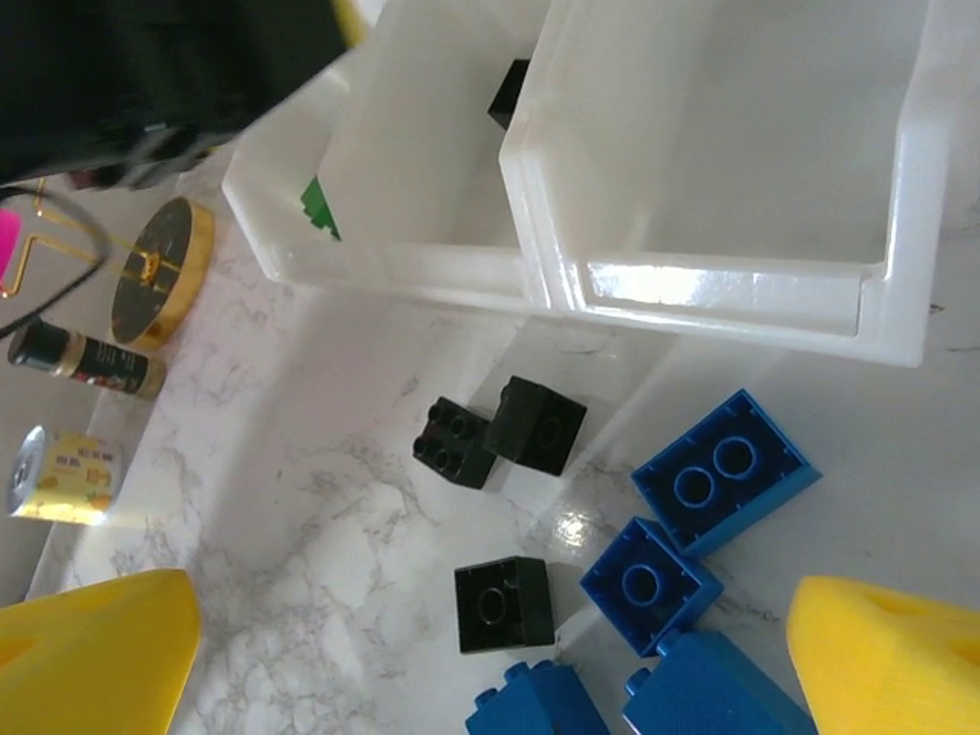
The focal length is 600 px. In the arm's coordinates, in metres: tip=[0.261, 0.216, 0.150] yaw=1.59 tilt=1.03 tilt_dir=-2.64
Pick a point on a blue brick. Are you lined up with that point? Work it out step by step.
Blue brick: at (732, 467)
Spot straight below the gripper: (757, 626)
Error right in the image ≈ 0.006 m, ignoring height (the point only appears left of the landing spot because of the viewpoint)
Error up in the image ≈ 0.047 m
Image right, in the arm's axes = (cos(yaw), sin(yaw)) = (cos(1.59), sin(1.59)) = (-0.019, 1.000)
Image up, in the arm's axes = (-sin(yaw), cos(yaw)) = (-1.000, -0.019)
Move = error right × image right + error up × image up = 0.006 × (-0.019, 1.000) + 0.047 × (-1.000, -0.019) = (-0.047, 0.005) m
Target = tip + move = (0.261, 0.216) + (-0.047, 0.005) = (0.214, 0.221) m
Distance to move = √((-0.047)² + 0.005²) = 0.047 m
Lined up (within 0.02 m)? 0.047 ≥ 0.02, so no
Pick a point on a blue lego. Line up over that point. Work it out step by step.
Blue lego: at (651, 590)
Spot straight below the gripper: (757, 626)
Error right in the image ≈ -0.028 m
Error up in the image ≈ 0.012 m
Image right, in the arm's axes = (cos(yaw), sin(yaw)) = (cos(1.59), sin(1.59)) = (-0.019, 1.000)
Image up, in the arm's axes = (-sin(yaw), cos(yaw)) = (-1.000, -0.019)
Move = error right × image right + error up × image up = -0.028 × (-0.019, 1.000) + 0.012 × (-1.000, -0.019) = (-0.011, -0.028) m
Target = tip + move = (0.261, 0.216) + (-0.011, -0.028) = (0.250, 0.188) m
Distance to move = √((-0.011)² + (-0.028)²) = 0.030 m
Lined up before moving (within 0.02 m)? 0.030 ≥ 0.02, so no
